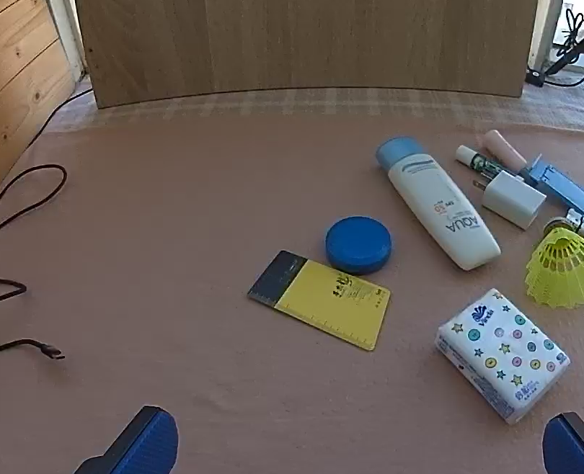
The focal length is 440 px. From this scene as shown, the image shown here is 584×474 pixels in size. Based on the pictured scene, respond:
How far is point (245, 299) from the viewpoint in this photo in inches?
12.55

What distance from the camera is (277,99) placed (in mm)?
505

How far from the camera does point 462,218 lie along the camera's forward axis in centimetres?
31.9

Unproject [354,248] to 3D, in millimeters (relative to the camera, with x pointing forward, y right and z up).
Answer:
(324, 46, -9)

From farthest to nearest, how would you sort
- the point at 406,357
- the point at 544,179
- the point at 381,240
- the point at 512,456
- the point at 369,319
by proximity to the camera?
the point at 544,179
the point at 381,240
the point at 369,319
the point at 406,357
the point at 512,456

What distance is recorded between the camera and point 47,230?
0.397 meters

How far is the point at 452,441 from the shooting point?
231 mm

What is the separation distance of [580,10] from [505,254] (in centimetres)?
41.9

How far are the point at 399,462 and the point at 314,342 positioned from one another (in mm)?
98

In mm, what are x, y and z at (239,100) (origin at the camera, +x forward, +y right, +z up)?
(512, -65, 163)

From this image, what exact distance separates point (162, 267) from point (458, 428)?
24.9cm

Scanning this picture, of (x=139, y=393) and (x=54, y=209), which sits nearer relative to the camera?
(x=139, y=393)

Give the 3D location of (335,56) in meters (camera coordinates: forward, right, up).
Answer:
(0.487, 0.045, 0.211)

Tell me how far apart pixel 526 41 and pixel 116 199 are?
48.3 cm

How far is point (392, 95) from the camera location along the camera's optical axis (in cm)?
49.3

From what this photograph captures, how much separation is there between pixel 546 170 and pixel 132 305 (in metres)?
0.379

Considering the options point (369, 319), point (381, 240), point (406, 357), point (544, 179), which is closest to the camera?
point (406, 357)

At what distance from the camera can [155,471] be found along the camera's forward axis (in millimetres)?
93

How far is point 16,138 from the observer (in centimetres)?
49.0

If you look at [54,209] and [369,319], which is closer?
[369,319]

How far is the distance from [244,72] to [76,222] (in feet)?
0.850

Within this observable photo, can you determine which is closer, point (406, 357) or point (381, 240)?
point (406, 357)

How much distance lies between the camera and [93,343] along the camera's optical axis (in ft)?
1.001
